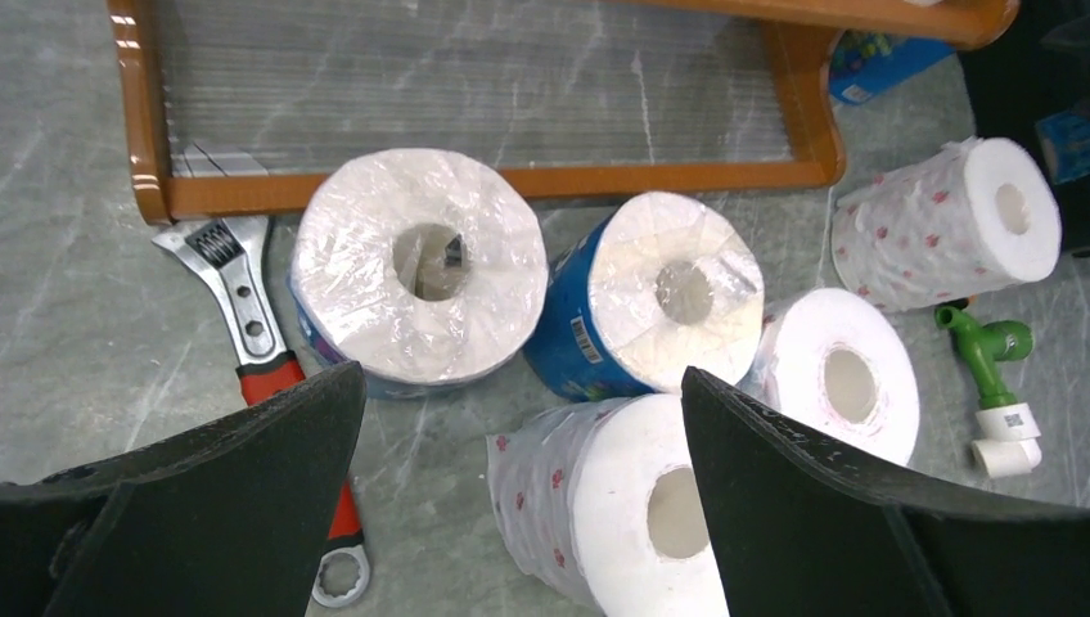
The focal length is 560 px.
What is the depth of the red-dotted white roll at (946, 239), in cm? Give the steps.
Physical size: about 10.6 cm
Edge pixels: (928, 160), (960, 297)
Size in pixels = sqrt((960 - 928)^2 + (297 - 160)^2) = 141 px
Distance from the camera = focal length * physical size / size in pixels = 560 * 10.6 / 141 = 42.1 cm
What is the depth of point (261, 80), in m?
0.327
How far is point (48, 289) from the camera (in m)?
0.270
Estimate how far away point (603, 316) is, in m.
0.268
